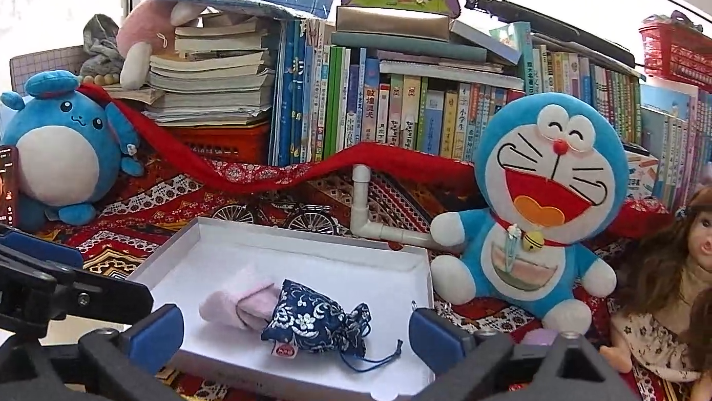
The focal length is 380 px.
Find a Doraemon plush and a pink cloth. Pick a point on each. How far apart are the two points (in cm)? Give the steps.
Doraemon plush: pixel (550, 162), depth ≈ 29.7 cm
Pink cloth: pixel (246, 303), depth ≈ 33.2 cm
Offset in the image plane ≈ 30.7 cm
Depth offset = 33.2 - 29.7 = 3.5 cm
Total distance = sqrt(offset in the image plane^2 + depth offset^2) = sqrt(30.7^2 + 3.5^2) = 30.9 cm
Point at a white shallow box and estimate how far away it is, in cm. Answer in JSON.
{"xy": [191, 266], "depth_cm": 44.8}
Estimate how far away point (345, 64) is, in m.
0.502
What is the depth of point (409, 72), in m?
0.480
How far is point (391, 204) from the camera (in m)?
0.547
